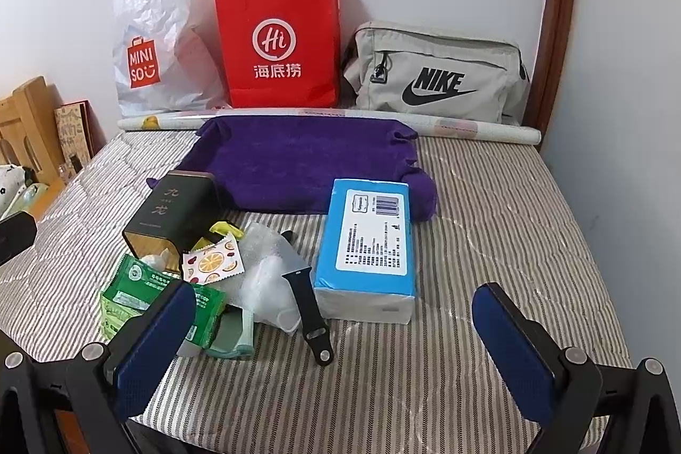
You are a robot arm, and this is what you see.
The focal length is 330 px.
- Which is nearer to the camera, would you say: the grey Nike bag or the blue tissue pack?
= blue tissue pack
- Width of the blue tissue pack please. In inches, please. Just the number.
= 3.4
